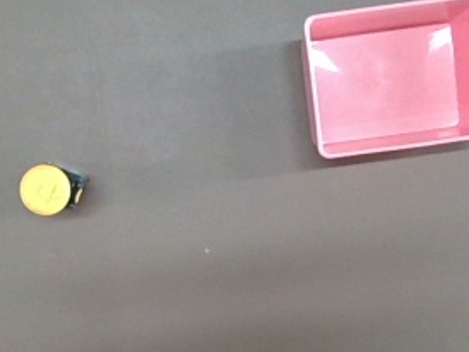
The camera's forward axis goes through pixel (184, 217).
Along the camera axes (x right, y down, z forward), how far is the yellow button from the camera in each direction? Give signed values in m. [-0.104, -0.025, 0.498]
